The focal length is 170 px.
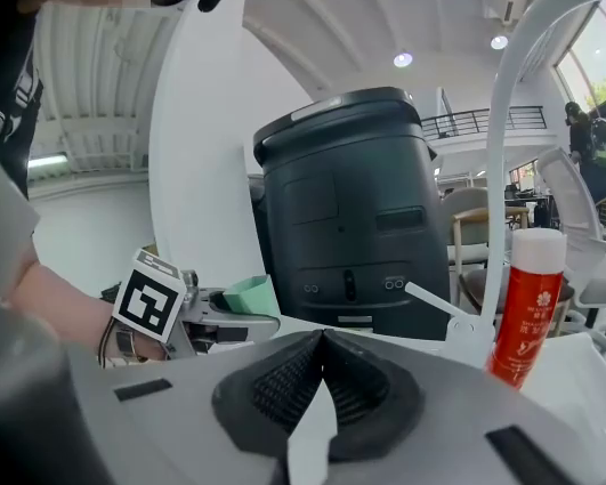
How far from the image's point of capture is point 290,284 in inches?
21.00

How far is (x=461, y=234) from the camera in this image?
1.986 ft

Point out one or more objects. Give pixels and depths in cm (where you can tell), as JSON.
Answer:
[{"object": "cup", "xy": [247, 291], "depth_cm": 21.1}, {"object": "white cap", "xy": [539, 251]}]

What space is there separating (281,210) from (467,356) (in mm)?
513

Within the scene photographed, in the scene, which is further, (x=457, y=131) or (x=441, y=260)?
(x=457, y=131)

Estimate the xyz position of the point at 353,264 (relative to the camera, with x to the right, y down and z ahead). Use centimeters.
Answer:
(12.8, 5.6, 42.7)

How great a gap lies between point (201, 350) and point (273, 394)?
0.174m

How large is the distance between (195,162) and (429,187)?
57.6 cm

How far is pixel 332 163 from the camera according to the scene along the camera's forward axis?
1.364ft

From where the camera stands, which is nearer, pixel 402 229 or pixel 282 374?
pixel 282 374

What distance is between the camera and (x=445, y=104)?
3019 mm

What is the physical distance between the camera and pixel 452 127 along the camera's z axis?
3188 millimetres

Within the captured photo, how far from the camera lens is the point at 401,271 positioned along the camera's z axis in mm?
381

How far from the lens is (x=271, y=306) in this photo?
22.5 centimetres

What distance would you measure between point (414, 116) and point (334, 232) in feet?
1.220

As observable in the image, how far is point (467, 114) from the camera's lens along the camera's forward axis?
2.725 meters

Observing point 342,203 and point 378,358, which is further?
point 342,203

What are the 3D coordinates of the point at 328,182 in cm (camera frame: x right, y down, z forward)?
(6.2, -15.6, 42.6)
